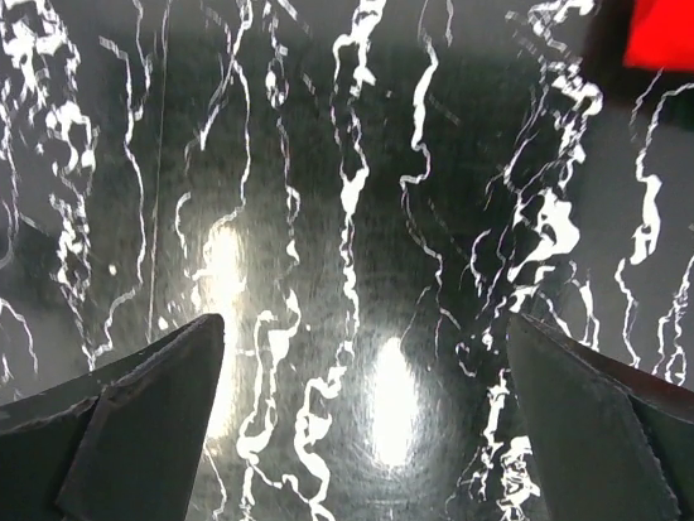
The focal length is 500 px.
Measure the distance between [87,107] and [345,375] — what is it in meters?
0.24

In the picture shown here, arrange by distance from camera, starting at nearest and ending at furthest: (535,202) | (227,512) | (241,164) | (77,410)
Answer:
(77,410)
(535,202)
(241,164)
(227,512)

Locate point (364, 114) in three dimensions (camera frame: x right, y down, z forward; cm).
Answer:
(1.0, -8.9, 30.0)

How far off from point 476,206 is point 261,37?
16.6 cm

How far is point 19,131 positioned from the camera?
1.088 feet

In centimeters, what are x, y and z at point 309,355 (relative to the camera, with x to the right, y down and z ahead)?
(-2.4, 6.2, 32.4)

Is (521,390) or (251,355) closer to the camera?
(521,390)

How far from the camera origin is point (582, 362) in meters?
0.10

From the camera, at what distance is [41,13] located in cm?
32.0

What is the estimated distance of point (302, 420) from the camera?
330 millimetres

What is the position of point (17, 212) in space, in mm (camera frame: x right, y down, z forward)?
(-221, -32, 339)

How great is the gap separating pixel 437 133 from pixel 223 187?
0.14 metres

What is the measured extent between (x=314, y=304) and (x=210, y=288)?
0.07 meters

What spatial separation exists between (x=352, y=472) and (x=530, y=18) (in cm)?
30.5

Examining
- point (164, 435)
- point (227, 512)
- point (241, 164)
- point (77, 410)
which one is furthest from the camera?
point (227, 512)

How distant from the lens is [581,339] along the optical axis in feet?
0.98

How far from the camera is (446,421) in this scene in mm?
317

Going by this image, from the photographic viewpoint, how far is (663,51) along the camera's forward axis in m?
0.23

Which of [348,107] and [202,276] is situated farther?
[202,276]

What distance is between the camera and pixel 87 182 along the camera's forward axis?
32.9cm

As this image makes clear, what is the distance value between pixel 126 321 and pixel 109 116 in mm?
134

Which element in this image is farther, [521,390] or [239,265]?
[239,265]

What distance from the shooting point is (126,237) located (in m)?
0.33
